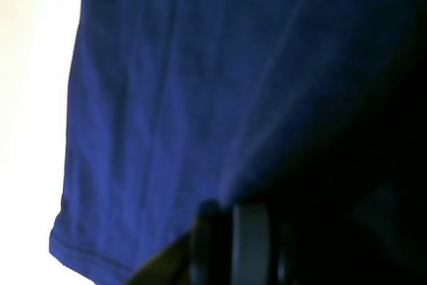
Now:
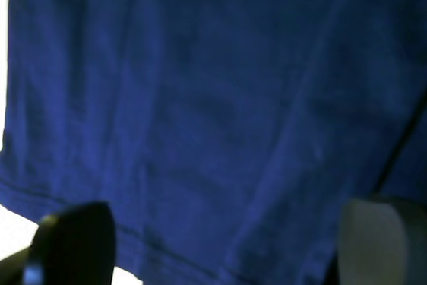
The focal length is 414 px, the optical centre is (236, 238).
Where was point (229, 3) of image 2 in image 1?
[239, 87]
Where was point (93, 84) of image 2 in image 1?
[131, 157]
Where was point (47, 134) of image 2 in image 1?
[95, 200]
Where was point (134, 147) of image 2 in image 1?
[163, 211]
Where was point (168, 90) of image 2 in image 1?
[191, 161]
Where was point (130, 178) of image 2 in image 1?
[160, 238]
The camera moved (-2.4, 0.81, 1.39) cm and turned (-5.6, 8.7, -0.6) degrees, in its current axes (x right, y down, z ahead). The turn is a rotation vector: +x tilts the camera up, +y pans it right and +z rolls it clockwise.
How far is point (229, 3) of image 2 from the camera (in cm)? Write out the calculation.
In image 1: (239, 87)
Lens distortion: small
Without the rotation = (239, 87) rotated by (5.6, -8.7, 0.6) degrees = (176, 37)
Disparity in x = 176 - 229 = -53 px
Pixels from centre = 176 - 236 = -60 px
Depth = (focal length * move right - pixels from centre * move ahead) / disparity = (414 * (-2.4) - (-60) * 1.39) / (-53) = (-993.6 - (-83.4)) / (-53) = -910.2 / (-53) = 17.2 cm
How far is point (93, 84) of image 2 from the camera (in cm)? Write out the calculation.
In image 1: (131, 157)
Lens distortion: small
Without the rotation = (131, 157) rotated by (5.6, -8.7, 0.6) degrees = (58, 107)
Disparity in x = 58 - 93 = -35 px
Pixels from centre = 58 - 236 = -178 px
Depth = (focal length * move right - pixels from centre * move ahead) / disparity = (414 * (-2.4) - (-178) * 1.39) / (-35) = (-993.6 - (-247.42)) / (-35) = -746.18 / (-35) = 21.3 cm
